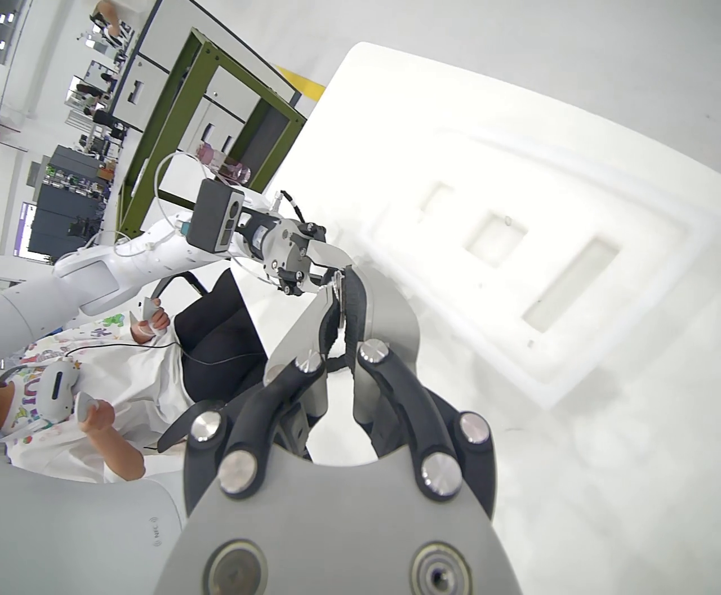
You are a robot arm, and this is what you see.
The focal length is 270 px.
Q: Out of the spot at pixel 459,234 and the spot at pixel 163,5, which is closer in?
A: the spot at pixel 459,234
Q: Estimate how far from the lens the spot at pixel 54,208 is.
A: around 3897 millimetres
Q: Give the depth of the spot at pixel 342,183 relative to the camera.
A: around 484 millimetres
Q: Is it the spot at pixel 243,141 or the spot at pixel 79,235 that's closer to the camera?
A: the spot at pixel 243,141
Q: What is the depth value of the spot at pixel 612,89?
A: around 701 millimetres
